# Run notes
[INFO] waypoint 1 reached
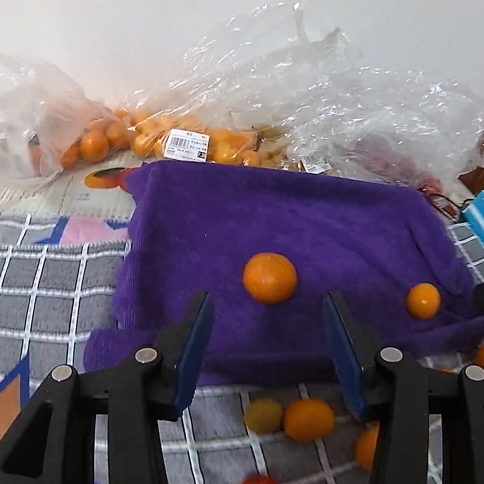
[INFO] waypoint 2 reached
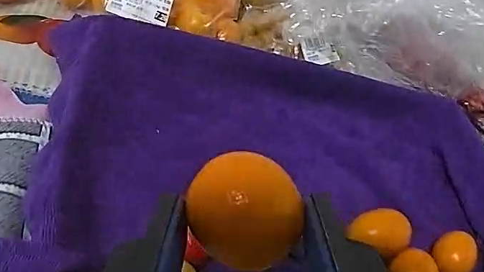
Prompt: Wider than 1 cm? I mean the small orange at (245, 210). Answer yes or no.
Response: Yes.

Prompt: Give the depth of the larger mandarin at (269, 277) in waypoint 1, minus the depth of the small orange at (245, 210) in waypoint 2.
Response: 10.9 cm.

